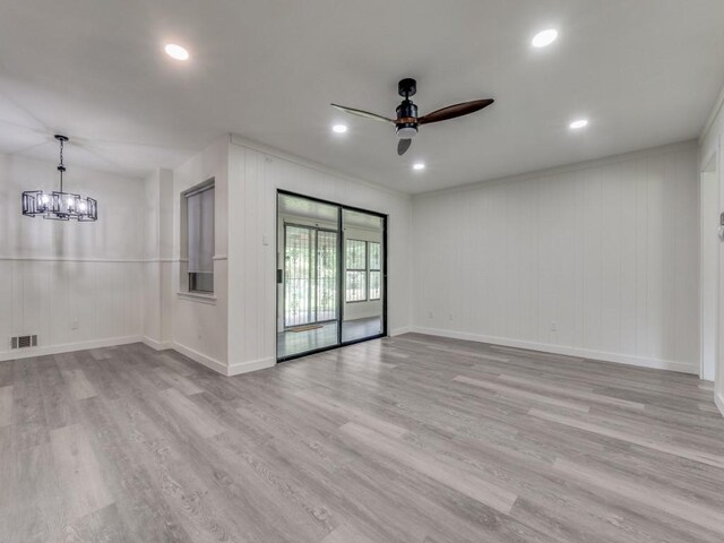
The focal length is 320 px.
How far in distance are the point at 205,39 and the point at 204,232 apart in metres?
2.72

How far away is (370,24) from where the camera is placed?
6.44 feet

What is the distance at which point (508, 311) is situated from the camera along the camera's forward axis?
5.09 meters

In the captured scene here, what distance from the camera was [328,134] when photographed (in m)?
3.53

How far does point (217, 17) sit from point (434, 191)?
4.64 meters

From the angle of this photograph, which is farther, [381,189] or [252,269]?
[381,189]

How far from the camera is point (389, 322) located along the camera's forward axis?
19.1 feet

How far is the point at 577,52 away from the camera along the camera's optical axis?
2203mm

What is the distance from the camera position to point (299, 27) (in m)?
2.00

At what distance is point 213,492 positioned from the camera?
1.72 m

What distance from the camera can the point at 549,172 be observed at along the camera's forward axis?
4711 millimetres

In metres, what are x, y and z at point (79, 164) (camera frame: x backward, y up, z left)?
(-4.64, 1.55, 4.10)

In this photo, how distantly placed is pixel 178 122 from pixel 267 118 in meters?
0.97

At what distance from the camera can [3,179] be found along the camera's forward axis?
420cm

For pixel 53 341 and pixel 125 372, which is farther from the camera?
pixel 53 341

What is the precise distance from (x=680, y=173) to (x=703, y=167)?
0.35 m

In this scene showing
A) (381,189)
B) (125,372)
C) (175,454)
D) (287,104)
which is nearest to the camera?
(175,454)

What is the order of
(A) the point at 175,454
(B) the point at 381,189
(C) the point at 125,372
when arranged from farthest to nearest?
(B) the point at 381,189 → (C) the point at 125,372 → (A) the point at 175,454

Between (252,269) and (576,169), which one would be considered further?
(576,169)

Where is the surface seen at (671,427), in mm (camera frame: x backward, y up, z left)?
(-2447, -1191, -2369)

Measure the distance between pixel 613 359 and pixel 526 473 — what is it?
10.7ft

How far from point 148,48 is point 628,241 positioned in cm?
536

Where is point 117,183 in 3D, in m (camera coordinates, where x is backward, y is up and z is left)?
(-5.12, 1.40, 3.92)
